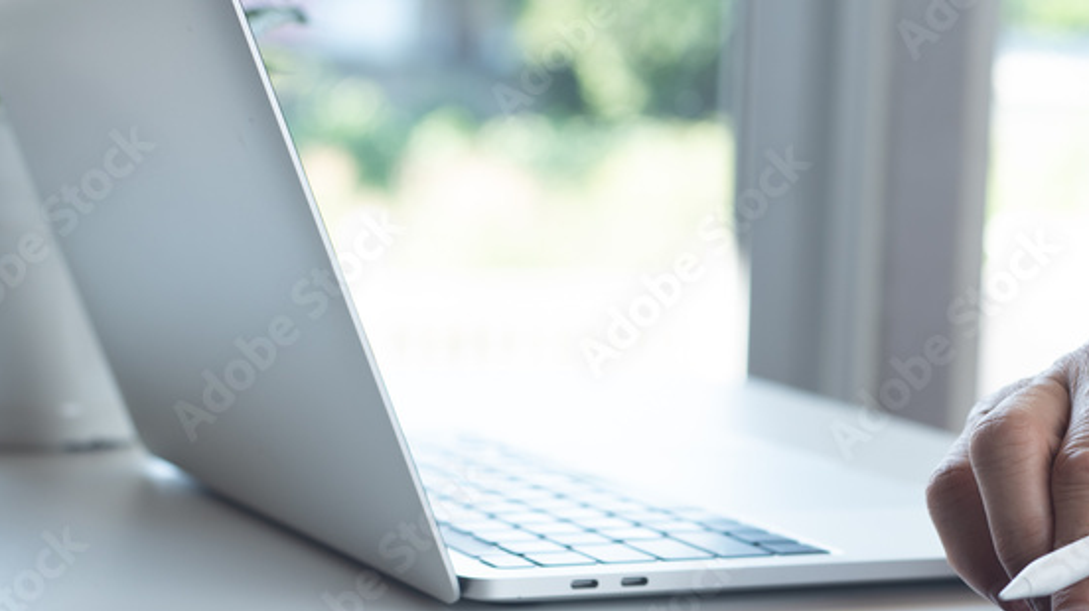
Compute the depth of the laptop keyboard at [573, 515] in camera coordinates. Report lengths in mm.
1163 mm.
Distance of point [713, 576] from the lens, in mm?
1061 mm.
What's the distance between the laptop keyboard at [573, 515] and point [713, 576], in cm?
12.3 cm.
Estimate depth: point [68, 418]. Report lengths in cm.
135.5 cm.
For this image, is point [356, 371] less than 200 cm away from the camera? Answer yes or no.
Yes.
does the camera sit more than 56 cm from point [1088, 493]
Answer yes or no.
Yes.
